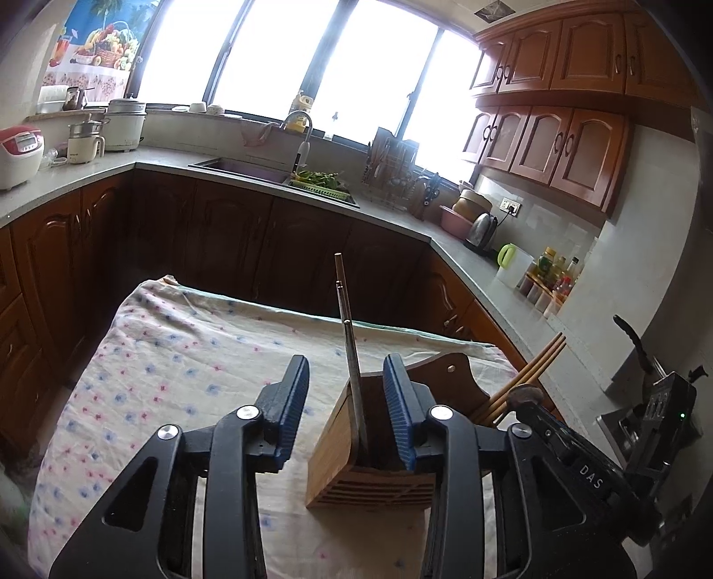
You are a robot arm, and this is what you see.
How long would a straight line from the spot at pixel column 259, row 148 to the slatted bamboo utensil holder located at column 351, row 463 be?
About 164.0 cm apart.
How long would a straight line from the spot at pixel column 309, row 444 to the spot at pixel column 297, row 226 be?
About 98.2 cm apart.
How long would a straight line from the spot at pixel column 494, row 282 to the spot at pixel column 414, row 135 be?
About 122.6 cm apart.
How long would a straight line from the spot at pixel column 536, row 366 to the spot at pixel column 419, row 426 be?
About 20.4 cm apart.
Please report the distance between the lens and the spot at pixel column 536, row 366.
About 20.1 cm.
